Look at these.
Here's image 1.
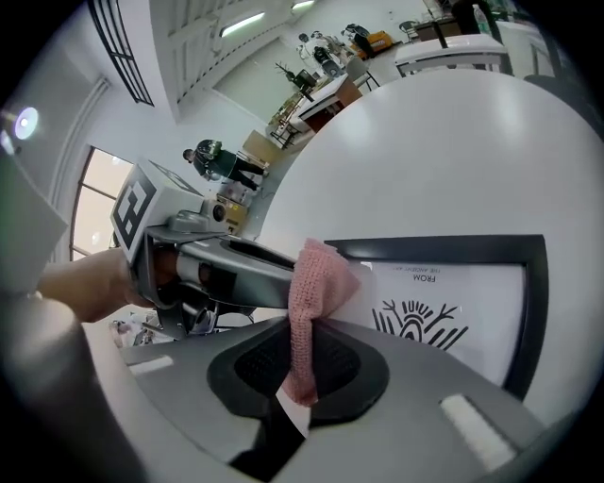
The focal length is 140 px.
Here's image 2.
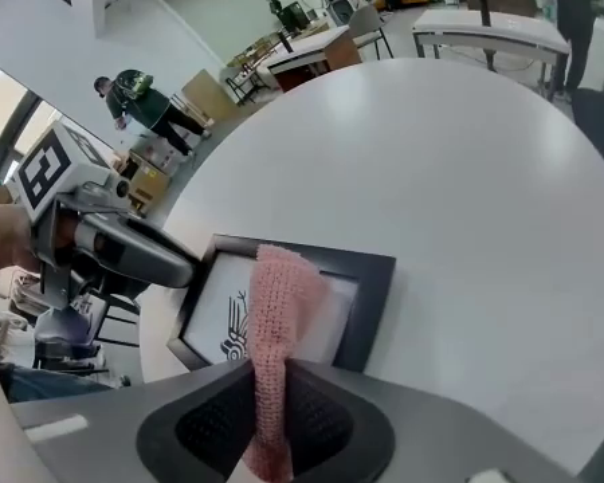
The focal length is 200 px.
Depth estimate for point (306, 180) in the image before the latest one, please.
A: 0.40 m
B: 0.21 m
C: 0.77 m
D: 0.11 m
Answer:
B
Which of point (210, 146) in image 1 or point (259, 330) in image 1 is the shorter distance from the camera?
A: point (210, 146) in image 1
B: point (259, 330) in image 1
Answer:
B
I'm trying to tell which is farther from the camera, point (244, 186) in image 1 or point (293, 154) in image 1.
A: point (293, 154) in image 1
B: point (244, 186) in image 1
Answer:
B
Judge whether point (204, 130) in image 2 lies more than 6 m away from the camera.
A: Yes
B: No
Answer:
B
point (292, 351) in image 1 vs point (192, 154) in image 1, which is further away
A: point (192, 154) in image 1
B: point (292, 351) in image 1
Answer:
A
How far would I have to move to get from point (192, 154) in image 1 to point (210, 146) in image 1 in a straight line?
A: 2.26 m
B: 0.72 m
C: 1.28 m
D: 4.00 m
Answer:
B
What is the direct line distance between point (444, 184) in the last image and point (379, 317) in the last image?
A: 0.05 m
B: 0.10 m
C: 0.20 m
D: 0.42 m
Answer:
B
